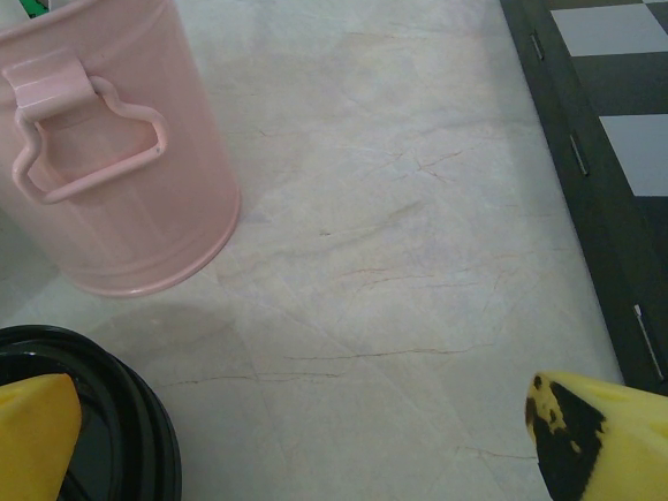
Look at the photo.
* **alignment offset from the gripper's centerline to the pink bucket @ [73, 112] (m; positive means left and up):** (0.063, 0.046)
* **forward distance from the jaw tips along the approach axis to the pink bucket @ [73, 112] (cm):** 5.7
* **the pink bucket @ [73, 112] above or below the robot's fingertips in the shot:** above
